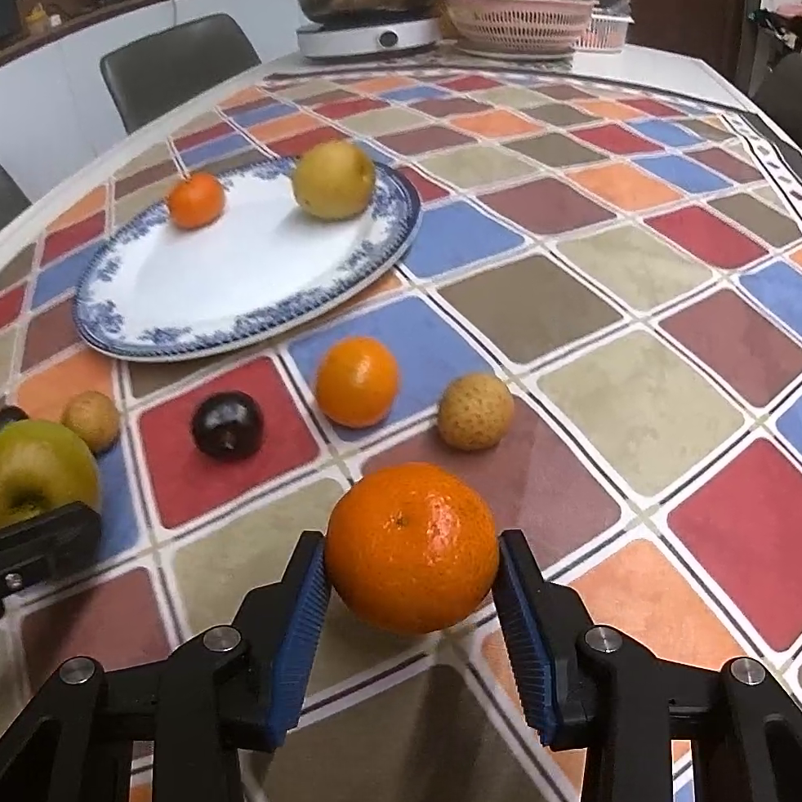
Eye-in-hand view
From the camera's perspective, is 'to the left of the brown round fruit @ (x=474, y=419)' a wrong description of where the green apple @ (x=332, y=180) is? no
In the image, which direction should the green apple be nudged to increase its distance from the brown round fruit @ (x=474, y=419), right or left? left
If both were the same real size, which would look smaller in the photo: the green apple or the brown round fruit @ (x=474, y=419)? the green apple
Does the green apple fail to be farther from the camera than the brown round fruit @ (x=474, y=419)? no
